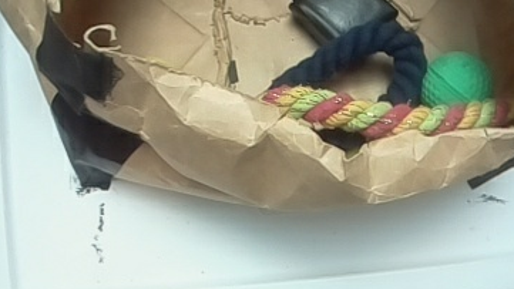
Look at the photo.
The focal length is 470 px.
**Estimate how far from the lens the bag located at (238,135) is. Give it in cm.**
The depth is 17.3 cm.

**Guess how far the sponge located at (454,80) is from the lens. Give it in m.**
It's roughly 0.252 m from the lens.

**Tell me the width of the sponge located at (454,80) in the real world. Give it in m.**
0.037 m

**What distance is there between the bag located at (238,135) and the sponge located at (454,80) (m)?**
Best guess: 0.145 m.

